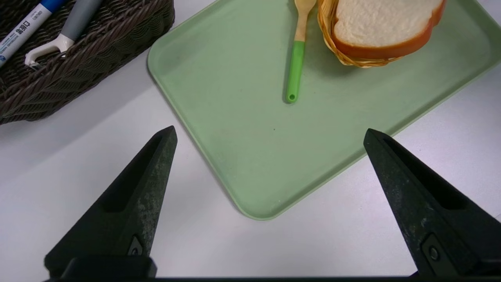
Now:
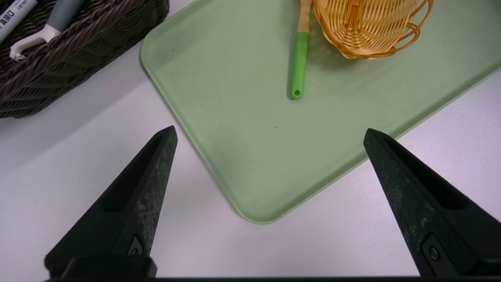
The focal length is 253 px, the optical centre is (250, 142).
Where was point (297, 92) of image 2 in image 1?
[292, 96]
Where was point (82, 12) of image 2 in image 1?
[93, 22]
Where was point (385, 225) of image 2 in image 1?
[378, 221]
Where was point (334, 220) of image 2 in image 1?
[329, 216]
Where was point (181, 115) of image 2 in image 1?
[185, 117]
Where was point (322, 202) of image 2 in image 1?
[318, 200]
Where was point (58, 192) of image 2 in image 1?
[68, 191]
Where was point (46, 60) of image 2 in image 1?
[64, 67]
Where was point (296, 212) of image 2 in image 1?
[294, 209]
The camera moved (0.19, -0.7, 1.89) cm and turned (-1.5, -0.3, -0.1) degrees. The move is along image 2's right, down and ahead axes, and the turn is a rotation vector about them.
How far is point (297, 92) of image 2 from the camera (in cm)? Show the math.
Match in image 1: (292, 96)
Lens distortion: small
Without the rotation = (292, 96) rotated by (1.5, 0.3, 0.1) degrees = (294, 89)
Disparity in x = 294 - 297 = -3 px, too small to triangulate
Depth: about 29.2 cm
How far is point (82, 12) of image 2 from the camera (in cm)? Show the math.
Match in image 1: (93, 22)
Lens distortion: small
Without the rotation = (93, 22) rotated by (1.5, 0.3, 0.1) degrees = (93, 14)
Disparity in x = 93 - 82 = 11 px
Pixels from centre = 93 - 250 = -157 px
Depth = (focal length * move right - pixels from centre * move ahead) / disparity = (253 * 0.19 - (-157) * 1.89) / 11 = (48.07 - (-296.73)) / 11 = 344.8 / 11 = 31.3 cm
